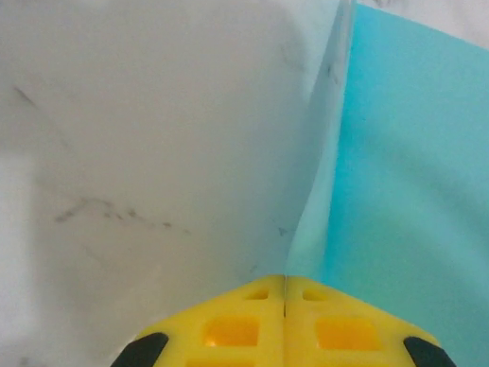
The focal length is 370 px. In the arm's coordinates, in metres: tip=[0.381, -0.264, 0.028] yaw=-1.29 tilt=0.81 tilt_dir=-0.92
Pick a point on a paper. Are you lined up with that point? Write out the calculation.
Paper: pixel (458, 215)
Spot straight below the gripper: (245, 273)
Gap right in the image ≈ 0.038 m
Gap up in the image ≈ 0.019 m
Image right, in the arm's axes = (cos(yaw), sin(yaw)) = (cos(-1.29), sin(-1.29)) = (0.277, -0.961)
Image up, in the arm's axes = (-sin(yaw), cos(yaw)) = (0.961, 0.277)
Move = gap right * image right + gap up * image up = 0.038 * (0.277, -0.961) + 0.019 * (0.961, 0.277) = (0.029, -0.031) m
Goal = tip + move = (0.381, -0.264) + (0.029, -0.031) = (0.410, -0.295) m
Distance to move = sqrt(0.029^2 + (-0.031)^2) = 0.042 m
Lined up (within 0.02 m)? 0.042 >= 0.02, so no
